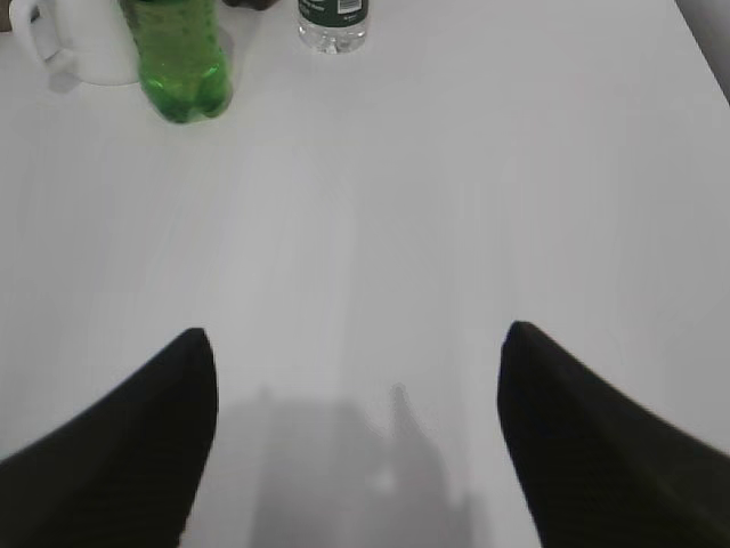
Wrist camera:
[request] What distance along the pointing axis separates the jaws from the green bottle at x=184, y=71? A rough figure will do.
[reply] approx. 28 centimeters
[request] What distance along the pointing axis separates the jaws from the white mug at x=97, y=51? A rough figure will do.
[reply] approx. 32 centimeters
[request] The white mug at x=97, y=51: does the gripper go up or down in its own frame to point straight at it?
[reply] up
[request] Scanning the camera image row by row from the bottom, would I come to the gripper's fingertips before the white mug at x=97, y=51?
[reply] yes
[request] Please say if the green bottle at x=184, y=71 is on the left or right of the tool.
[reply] left
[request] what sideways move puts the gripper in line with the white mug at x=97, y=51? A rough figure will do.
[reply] 18 centimeters left
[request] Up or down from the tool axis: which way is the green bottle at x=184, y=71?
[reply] up
